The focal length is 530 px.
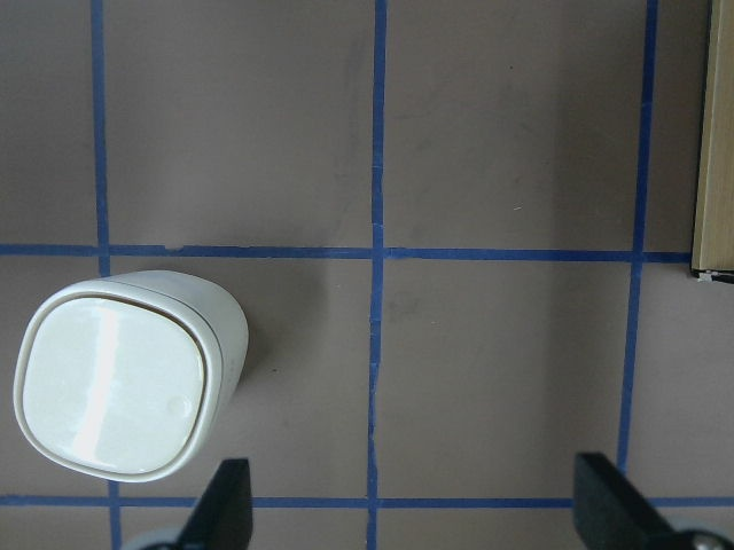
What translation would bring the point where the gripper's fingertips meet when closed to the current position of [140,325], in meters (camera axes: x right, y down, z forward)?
(-0.160, -0.025, 0.178)

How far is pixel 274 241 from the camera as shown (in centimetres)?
47.0

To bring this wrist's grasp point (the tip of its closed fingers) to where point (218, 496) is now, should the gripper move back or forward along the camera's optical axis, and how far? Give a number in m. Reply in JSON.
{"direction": "back", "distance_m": 0.037}

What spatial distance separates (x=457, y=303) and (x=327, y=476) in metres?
0.203

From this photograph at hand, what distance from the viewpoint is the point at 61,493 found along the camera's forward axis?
0.495 meters

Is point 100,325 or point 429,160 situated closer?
point 100,325

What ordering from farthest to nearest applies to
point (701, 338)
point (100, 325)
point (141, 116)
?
point (701, 338) > point (141, 116) > point (100, 325)

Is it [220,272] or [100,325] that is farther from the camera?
[220,272]

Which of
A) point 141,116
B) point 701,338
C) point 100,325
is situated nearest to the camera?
point 100,325

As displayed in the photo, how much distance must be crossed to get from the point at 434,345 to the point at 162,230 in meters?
0.263

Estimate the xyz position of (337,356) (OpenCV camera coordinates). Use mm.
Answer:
(-33, 78, 483)

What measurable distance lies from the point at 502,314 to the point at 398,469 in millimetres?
175

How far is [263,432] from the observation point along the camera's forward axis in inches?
19.30

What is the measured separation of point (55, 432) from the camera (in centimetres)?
34.6

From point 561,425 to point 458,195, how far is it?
9.28 inches

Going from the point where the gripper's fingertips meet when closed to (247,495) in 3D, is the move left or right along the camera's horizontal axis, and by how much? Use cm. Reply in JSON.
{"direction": "left", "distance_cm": 4.4}

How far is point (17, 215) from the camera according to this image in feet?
1.519

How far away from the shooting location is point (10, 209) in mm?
462

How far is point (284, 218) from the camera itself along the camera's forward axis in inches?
18.40

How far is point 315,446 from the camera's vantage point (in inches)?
19.40

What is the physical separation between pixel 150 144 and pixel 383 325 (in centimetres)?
25.8

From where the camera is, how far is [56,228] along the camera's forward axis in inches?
18.30

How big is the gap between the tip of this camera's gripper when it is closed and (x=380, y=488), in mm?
369

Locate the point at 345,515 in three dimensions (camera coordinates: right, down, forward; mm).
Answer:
(-27, 231, 501)

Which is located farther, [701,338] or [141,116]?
[701,338]

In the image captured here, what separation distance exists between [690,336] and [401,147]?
1.038 feet

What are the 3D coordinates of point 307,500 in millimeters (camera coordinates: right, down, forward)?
(-62, 216, 499)
